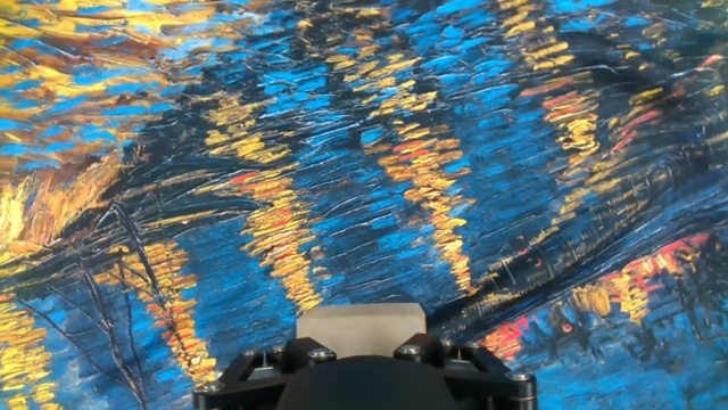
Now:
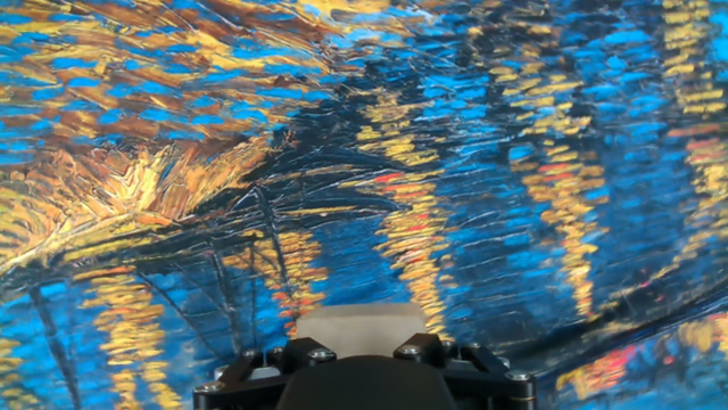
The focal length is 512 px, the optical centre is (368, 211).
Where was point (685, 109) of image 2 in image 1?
[534, 67]
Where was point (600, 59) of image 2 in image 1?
[434, 32]
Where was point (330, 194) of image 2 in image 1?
[188, 201]
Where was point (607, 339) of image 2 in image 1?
[489, 312]
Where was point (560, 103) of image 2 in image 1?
[402, 81]
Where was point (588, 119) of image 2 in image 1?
[434, 93]
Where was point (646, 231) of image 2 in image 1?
[516, 197]
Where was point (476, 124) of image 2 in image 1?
[322, 114]
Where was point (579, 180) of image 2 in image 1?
[436, 154]
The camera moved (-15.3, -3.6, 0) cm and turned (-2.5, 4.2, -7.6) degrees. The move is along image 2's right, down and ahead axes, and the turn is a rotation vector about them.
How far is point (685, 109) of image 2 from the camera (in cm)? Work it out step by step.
Same point in image 1: (534, 67)
Lens distortion: small
Corrected for the turn = (534, 67) rotated by (2.5, -4.2, 7.6) degrees = (514, 67)
Parallax in x = 514 − 685 = -171 px
Pixels from centre = 514 − 368 = 146 px
Depth = (focal length × move right − pixels from centre × move ahead) ÷ parallax = (512 × (-15.3) − 146 × 0) ÷ (-171) = (-7833.6 − 0) ÷ (-171) = -7833.6 ÷ (-171) = 45.8 cm
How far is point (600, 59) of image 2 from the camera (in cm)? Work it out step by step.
Same point in image 1: (434, 32)
Lens distortion: small
Corrected for the turn = (434, 32) rotated by (2.5, -4.2, 7.6) degrees = (422, 16)
Parallax in x = 422 − 600 = -178 px
Pixels from centre = 422 − 368 = 54 px
Depth = (focal length × move right − pixels from centre × move ahead) ÷ parallax = (512 × (-15.3) − 54 × 0) ÷ (-178) = (-7833.6 − 0) ÷ (-178) = -7833.6 ÷ (-178) = 44.0 cm
